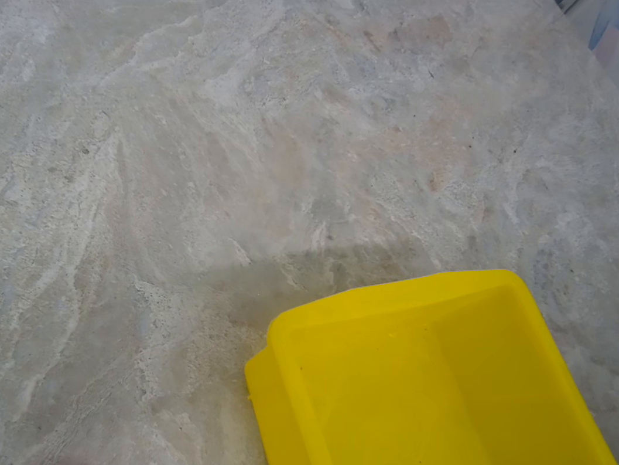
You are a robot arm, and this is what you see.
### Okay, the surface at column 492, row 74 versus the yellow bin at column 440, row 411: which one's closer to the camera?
The yellow bin at column 440, row 411, it seems.

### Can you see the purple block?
Nope

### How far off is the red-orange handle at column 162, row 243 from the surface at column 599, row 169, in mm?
I don't see the red-orange handle anywhere in the frame.

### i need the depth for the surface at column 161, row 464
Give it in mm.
Estimated at 197 millimetres.

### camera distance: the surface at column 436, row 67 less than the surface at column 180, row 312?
Nope

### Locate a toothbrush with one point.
This image doesn't seem to have a toothbrush in it.

